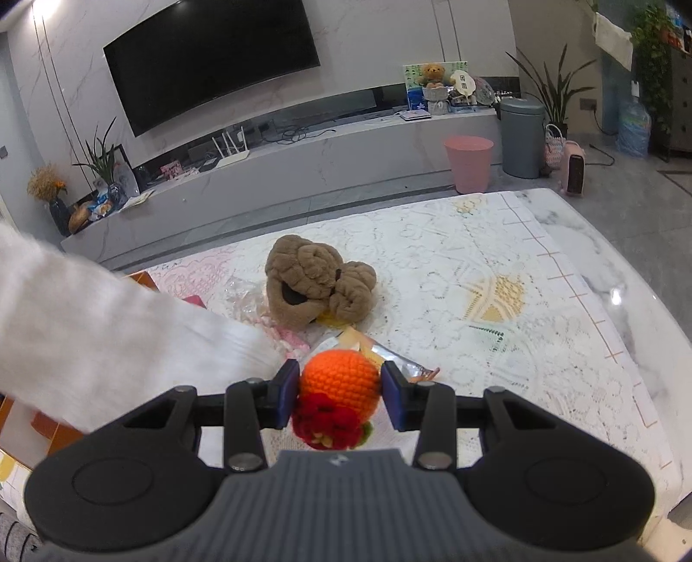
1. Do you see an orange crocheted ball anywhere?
yes
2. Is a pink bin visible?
yes
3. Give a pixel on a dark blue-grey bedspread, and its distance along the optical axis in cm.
dark blue-grey bedspread not found
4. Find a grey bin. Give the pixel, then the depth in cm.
(521, 138), 127 centimeters
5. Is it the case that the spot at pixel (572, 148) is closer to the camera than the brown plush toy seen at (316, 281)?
no
